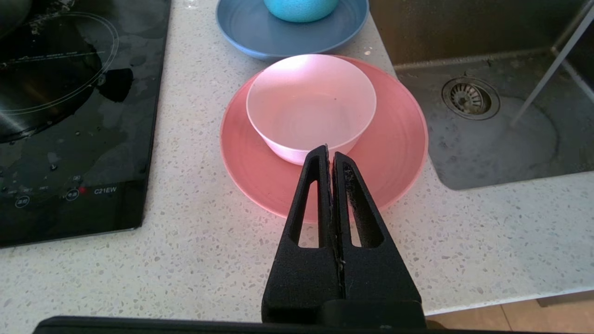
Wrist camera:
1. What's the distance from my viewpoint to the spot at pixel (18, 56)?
It's 36.6 cm away.
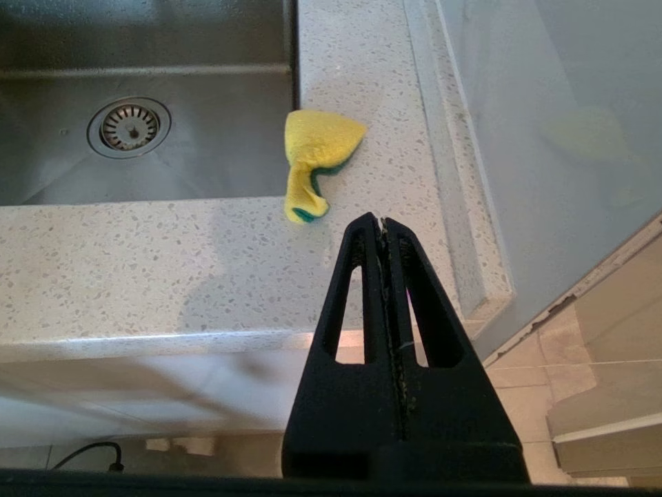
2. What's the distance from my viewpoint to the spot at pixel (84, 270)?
It's 31.7 cm away.
